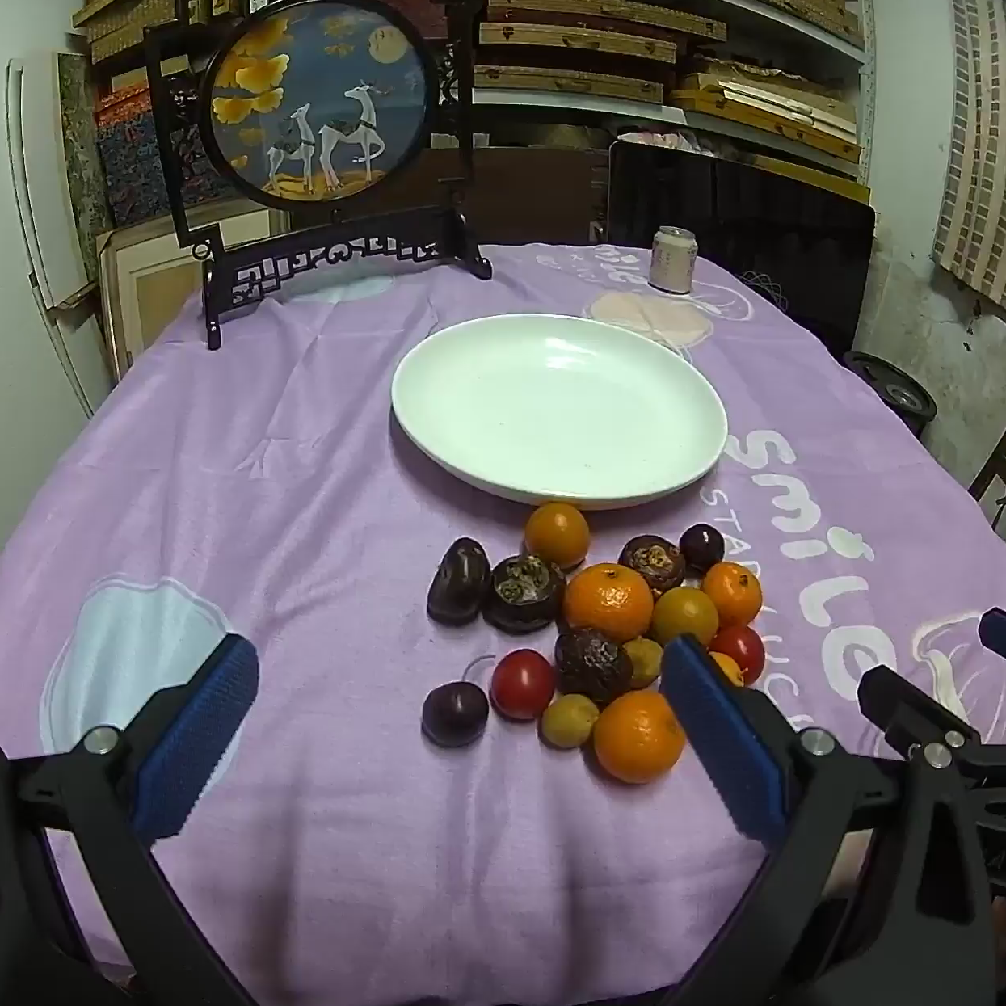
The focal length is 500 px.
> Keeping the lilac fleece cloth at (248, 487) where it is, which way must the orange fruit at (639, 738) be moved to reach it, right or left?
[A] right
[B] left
[B]
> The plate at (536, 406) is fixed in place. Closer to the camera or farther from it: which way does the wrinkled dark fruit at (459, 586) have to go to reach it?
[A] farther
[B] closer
[A]
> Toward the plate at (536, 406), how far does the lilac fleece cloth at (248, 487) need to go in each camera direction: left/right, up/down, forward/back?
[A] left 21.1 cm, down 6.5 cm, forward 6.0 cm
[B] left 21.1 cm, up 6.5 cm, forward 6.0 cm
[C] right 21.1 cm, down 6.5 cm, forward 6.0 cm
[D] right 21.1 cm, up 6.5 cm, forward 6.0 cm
[D]
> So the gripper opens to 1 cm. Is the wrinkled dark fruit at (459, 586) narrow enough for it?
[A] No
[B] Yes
[A]
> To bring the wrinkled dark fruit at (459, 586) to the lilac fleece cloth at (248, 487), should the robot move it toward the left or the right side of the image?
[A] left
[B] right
[A]
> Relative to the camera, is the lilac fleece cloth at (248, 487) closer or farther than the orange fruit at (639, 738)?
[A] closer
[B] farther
[B]
